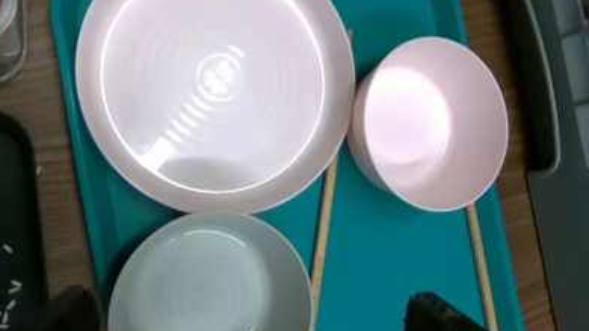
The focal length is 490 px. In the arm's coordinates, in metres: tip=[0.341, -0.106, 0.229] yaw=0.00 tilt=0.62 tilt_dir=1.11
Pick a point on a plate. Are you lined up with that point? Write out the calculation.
Plate: at (215, 68)
Where the gripper would land, going straight down: (141, 222)
Error right in the image ≈ 0.047 m
Error up in the image ≈ 0.104 m
Image right, in the arm's axes = (cos(yaw), sin(yaw)) = (cos(0.00), sin(0.00)) = (1.000, 0.000)
Image up, in the arm's axes = (-sin(yaw), cos(yaw)) = (0.000, 1.000)
Move = error right · image right + error up · image up = 0.047 · (1.000, 0.000) + 0.104 · (0.000, 1.000) = (0.047, 0.104) m
New position = tip + move = (0.341, -0.106) + (0.047, 0.104) = (0.388, -0.002) m
Length of the move = √(0.047² + 0.104²) = 0.114 m
Lined up (within 0.02 m)? 0.114 ≥ 0.02, so no
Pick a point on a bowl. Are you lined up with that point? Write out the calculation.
Bowl: at (209, 303)
Where the gripper would land, going straight down: (141, 222)
Error right in the image ≈ 0.044 m
Error up in the image ≈ -0.052 m
Image right, in the arm's axes = (cos(yaw), sin(yaw)) = (cos(0.00), sin(0.00)) = (1.000, 0.000)
Image up, in the arm's axes = (-sin(yaw), cos(yaw)) = (0.000, 1.000)
Move = error right · image right + error up · image up = 0.044 · (1.000, 0.000) + (-0.052) · (0.000, 1.000) = (0.044, -0.052) m
New position = tip + move = (0.341, -0.106) + (0.044, -0.052) = (0.385, -0.158) m
Length of the move = √(0.044² + (-0.052)²) = 0.068 m
Lined up (within 0.02 m)? 0.068 ≥ 0.02, so no
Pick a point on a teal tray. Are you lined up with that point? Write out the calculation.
Teal tray: at (396, 272)
Where the gripper would land, going straight down: (141, 222)
Error right in the image ≈ 0.190 m
Error up in the image ≈ -0.040 m
Image right, in the arm's axes = (cos(yaw), sin(yaw)) = (cos(0.00), sin(0.00)) = (1.000, 0.000)
Image up, in the arm's axes = (-sin(yaw), cos(yaw)) = (0.000, 1.000)
Move = error right · image right + error up · image up = 0.190 · (1.000, 0.000) + (-0.040) · (0.000, 1.000) = (0.190, -0.040) m
New position = tip + move = (0.341, -0.106) + (0.190, -0.040) = (0.531, -0.146) m
Length of the move = √(0.190² + (-0.040)²) = 0.194 m
Lined up (within 0.02 m)? 0.194 ≥ 0.02, so no
